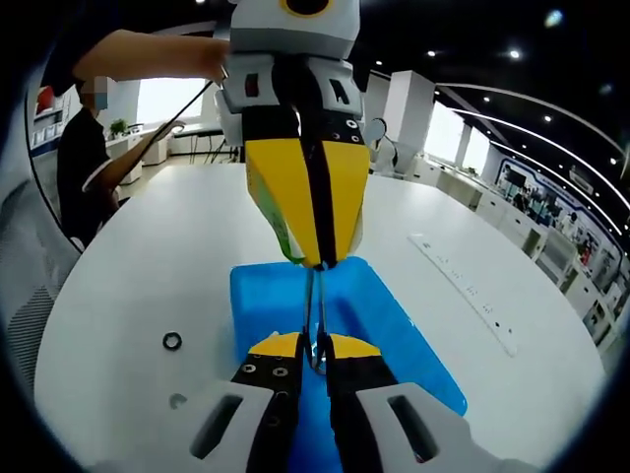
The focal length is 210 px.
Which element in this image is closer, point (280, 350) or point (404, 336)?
point (280, 350)

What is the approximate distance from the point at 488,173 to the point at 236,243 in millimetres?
6678

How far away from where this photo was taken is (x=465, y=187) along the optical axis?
8.303 ft

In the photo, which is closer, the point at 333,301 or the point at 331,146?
the point at 331,146

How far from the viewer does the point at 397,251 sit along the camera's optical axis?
320 mm

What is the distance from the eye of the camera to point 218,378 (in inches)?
4.73

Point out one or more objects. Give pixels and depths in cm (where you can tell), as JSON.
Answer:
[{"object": "table", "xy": [128, 286]}, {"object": "person", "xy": [79, 163]}, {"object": "thin tweezers", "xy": [308, 296]}, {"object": "blue container", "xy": [404, 330], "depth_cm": 13.8}]

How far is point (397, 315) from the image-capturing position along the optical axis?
0.481 feet

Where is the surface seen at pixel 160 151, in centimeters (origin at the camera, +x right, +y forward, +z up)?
(-300.7, 293.6, 174.9)

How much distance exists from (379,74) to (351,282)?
5.089m

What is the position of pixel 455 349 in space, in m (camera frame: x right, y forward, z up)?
(0.154, 0.170, -0.119)

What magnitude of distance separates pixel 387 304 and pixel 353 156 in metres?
0.123

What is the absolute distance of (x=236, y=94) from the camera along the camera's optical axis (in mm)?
74

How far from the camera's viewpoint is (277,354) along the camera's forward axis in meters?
0.081

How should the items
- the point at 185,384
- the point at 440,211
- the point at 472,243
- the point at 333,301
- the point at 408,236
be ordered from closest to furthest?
the point at 185,384 → the point at 333,301 → the point at 408,236 → the point at 472,243 → the point at 440,211

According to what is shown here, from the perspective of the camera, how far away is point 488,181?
14.006ft

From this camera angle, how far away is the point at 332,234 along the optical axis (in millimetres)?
74

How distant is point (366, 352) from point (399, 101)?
445.3cm
